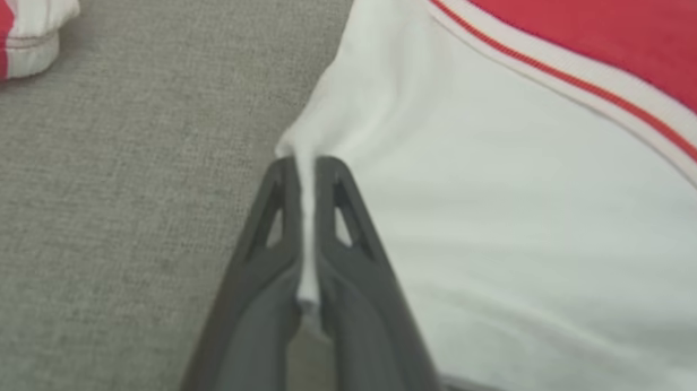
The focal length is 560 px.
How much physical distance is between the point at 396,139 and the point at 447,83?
0.028 m

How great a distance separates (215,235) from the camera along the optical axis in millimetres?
153

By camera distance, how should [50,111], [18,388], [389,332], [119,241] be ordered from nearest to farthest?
[389,332]
[18,388]
[119,241]
[50,111]

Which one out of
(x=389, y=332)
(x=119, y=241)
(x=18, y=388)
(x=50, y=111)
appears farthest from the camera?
(x=50, y=111)

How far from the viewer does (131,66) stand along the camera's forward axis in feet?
0.631

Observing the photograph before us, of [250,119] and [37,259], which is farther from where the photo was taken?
[250,119]

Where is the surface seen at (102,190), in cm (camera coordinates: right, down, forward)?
(-7.1, -0.1, 15.8)

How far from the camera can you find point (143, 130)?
0.571ft

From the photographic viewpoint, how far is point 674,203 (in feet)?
0.474

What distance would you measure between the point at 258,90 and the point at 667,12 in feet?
0.453

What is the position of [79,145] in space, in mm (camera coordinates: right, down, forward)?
(-83, -15, 168)

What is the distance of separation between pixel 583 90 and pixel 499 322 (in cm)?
7.5

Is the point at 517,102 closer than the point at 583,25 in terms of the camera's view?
Yes

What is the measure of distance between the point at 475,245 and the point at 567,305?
0.023 m

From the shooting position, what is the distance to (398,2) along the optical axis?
0.560ft

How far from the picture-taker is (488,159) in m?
0.143

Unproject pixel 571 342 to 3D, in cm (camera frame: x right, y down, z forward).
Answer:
(4.9, 3.2, 12.8)

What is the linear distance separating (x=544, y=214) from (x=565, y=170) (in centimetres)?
1.5

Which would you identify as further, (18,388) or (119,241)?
(119,241)

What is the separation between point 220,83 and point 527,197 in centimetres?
11.0

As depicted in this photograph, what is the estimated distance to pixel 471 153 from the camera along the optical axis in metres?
0.144

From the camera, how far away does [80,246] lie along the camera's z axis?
0.147 metres

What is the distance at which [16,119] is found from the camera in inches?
6.77
